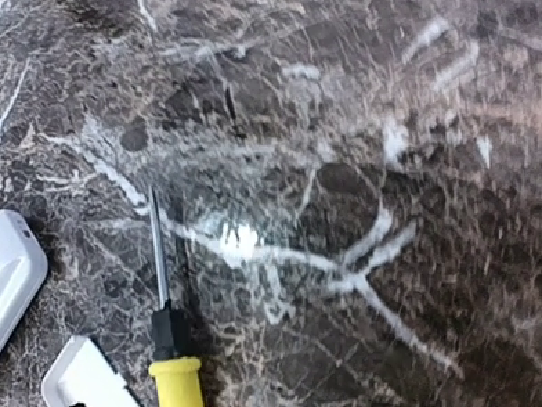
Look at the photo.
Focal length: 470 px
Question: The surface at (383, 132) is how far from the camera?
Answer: 0.158 meters

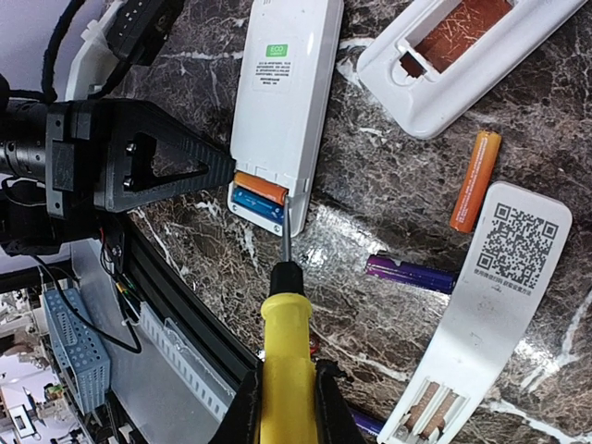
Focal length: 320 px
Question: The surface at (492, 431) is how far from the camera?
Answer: 0.119 meters

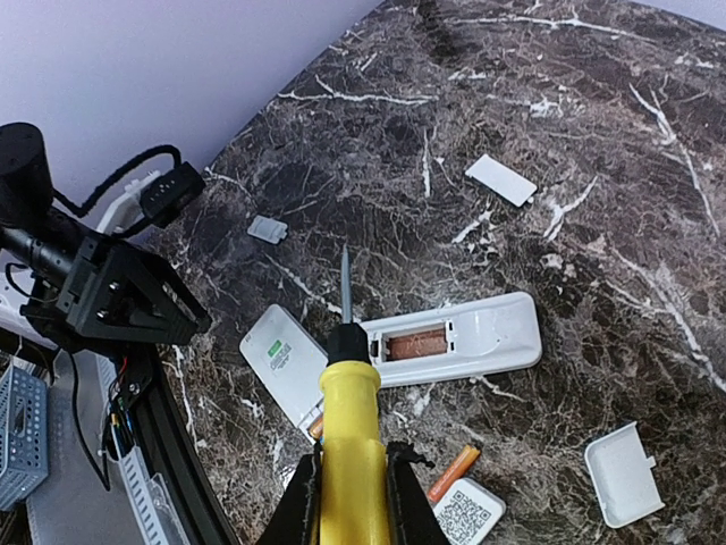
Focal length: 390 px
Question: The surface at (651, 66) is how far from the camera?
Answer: 0.263 meters

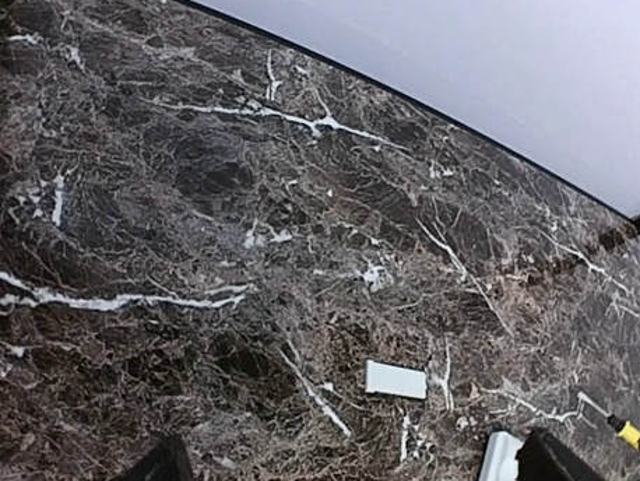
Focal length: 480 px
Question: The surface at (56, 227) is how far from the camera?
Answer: 0.293 meters

